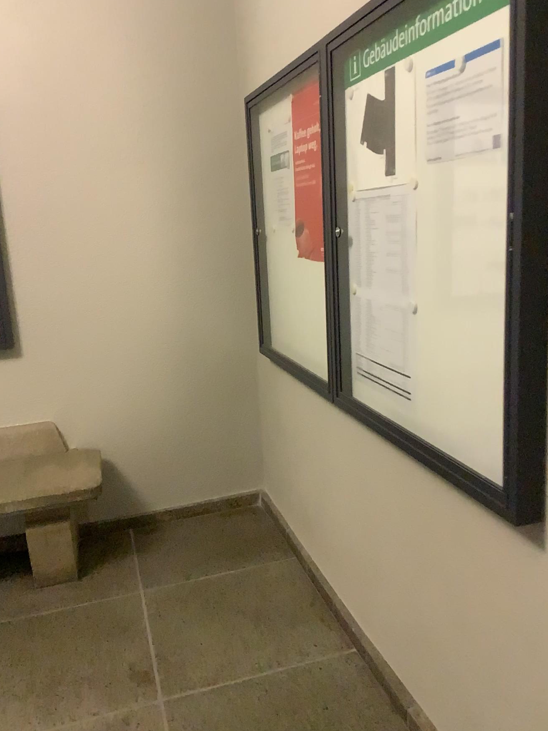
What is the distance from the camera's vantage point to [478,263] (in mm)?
1385

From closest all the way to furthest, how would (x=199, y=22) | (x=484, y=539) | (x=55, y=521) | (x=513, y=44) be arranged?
1. (x=513, y=44)
2. (x=484, y=539)
3. (x=55, y=521)
4. (x=199, y=22)

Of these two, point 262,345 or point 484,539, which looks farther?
point 262,345

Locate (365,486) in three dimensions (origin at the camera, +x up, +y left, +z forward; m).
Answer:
(-0.39, -0.30, 2.16)

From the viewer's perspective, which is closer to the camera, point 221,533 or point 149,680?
point 149,680

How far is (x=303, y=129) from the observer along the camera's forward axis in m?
2.29

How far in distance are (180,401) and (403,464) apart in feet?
5.50

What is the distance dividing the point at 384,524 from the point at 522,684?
0.68 m

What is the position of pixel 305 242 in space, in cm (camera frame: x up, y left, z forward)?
(45, -12, 240)

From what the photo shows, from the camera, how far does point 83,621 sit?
102 inches

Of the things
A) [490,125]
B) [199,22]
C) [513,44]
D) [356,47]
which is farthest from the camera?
[199,22]

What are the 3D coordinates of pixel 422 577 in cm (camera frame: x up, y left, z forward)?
(-58, -41, 183)

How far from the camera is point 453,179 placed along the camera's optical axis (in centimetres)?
144

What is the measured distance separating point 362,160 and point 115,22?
1689mm

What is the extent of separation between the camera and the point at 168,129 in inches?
120

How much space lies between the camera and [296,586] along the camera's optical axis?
2.73 m

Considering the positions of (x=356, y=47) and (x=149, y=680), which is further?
(x=149, y=680)

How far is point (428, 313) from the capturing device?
1.62 meters

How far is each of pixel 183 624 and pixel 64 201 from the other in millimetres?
1874

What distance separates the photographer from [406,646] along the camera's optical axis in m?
1.97

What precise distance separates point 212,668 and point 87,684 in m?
0.42

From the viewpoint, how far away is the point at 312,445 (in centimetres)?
266

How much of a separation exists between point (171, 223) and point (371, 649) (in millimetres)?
2030
